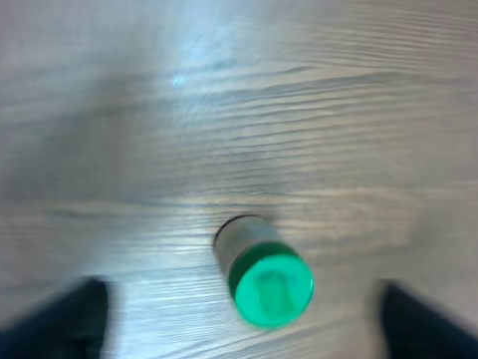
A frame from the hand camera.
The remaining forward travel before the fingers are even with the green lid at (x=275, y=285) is 11.6 cm.
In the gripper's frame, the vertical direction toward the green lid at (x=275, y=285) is down.
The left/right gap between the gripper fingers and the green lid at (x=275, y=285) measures 2.9 cm to the right.
